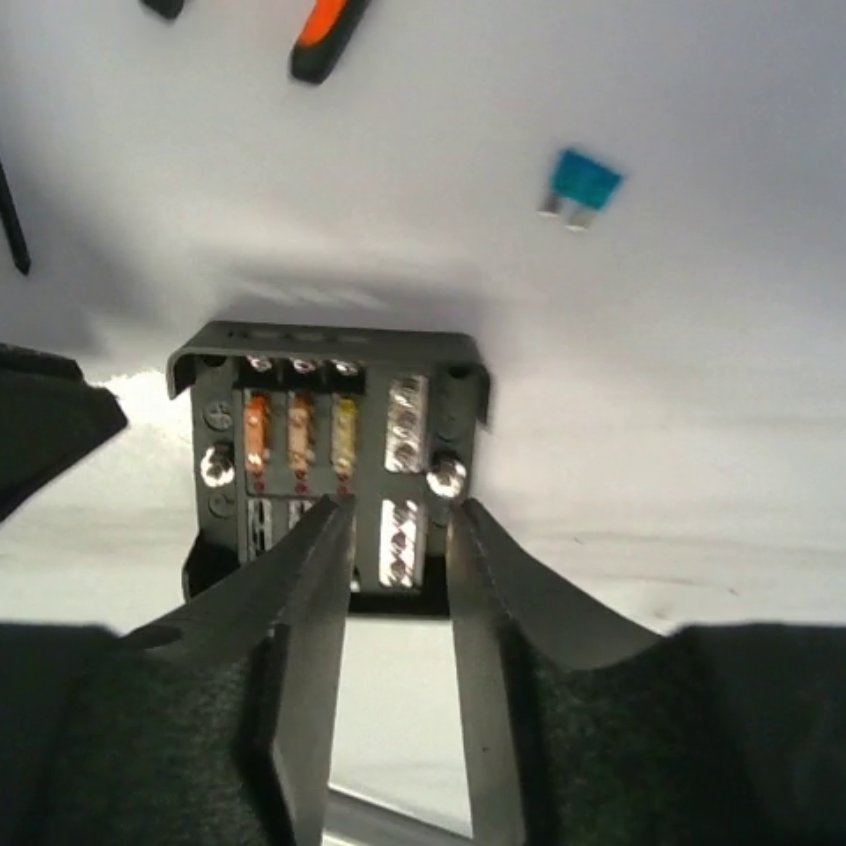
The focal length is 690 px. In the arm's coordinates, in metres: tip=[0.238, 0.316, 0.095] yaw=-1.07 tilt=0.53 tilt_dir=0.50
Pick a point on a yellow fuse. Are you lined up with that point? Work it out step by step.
Yellow fuse: pixel (346, 415)
Where the gripper would land: (394, 422)
Error right in the image ≈ -0.013 m
Error up in the image ≈ 0.003 m
Image right, in the arm's axes = (cos(yaw), sin(yaw)) = (cos(-1.07), sin(-1.07)) = (0.480, -0.877)
Image up, in the arm's axes = (-sin(yaw), cos(yaw)) = (0.877, 0.480)
Move = error right × image right + error up × image up = -0.013 × (0.480, -0.877) + 0.003 × (0.877, 0.480) = (-0.004, 0.013) m
Goal = tip + move = (0.238, 0.316) + (-0.004, 0.013) = (0.234, 0.329) m
Distance to move = √((-0.004)² + 0.013²) = 0.014 m
Lined up (within 0.02 m)? 0.014 < 0.02, so yes
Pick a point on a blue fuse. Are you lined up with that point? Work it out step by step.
Blue fuse: pixel (586, 184)
Where the gripper would land: (394, 422)
Error right in the image ≈ 0.056 m
Error up in the image ≈ 0.065 m
Image right, in the arm's axes = (cos(yaw), sin(yaw)) = (cos(-1.07), sin(-1.07)) = (0.480, -0.877)
Image up, in the arm's axes = (-sin(yaw), cos(yaw)) = (0.877, 0.480)
Move = error right × image right + error up × image up = 0.056 × (0.480, -0.877) + 0.065 × (0.877, 0.480) = (0.084, -0.018) m
Goal = tip + move = (0.238, 0.316) + (0.084, -0.018) = (0.322, 0.298) m
Distance to move = √(0.084² + (-0.018)²) = 0.086 m
Lined up (within 0.02 m)? 0.086 ≥ 0.02, so no
